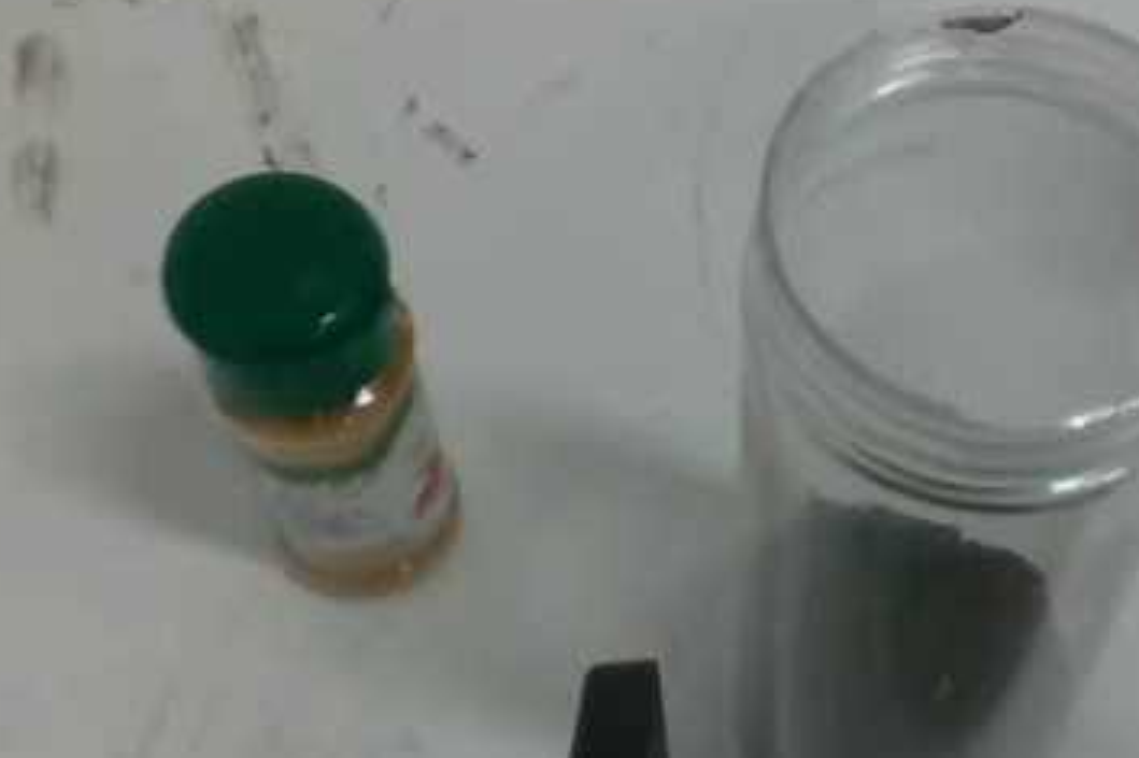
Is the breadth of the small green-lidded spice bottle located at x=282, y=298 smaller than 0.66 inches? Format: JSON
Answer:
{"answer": false}
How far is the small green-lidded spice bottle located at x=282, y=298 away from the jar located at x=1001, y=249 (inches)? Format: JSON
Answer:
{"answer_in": 5.3}
